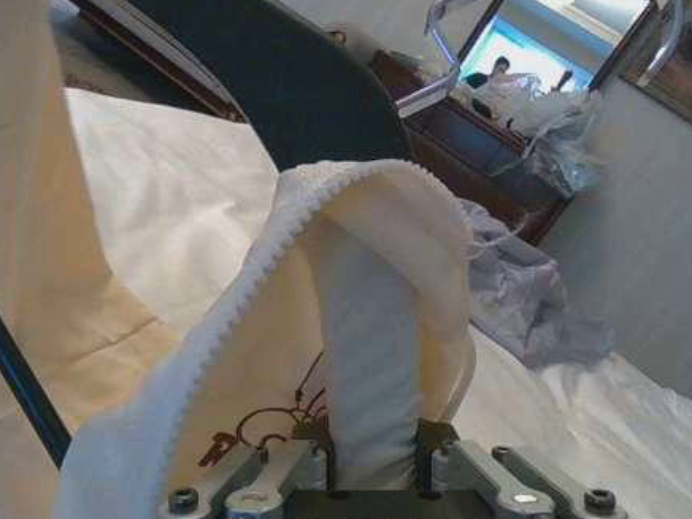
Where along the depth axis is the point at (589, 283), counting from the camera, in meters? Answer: It's roughly 3.299m from the lens.
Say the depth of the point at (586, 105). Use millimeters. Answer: It's 2873mm away.
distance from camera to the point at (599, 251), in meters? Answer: Approximately 3.269m.
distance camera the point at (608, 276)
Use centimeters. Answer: That's 326.6cm.
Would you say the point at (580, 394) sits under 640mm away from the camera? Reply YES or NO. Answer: NO
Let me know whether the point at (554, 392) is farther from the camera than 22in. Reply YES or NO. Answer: YES
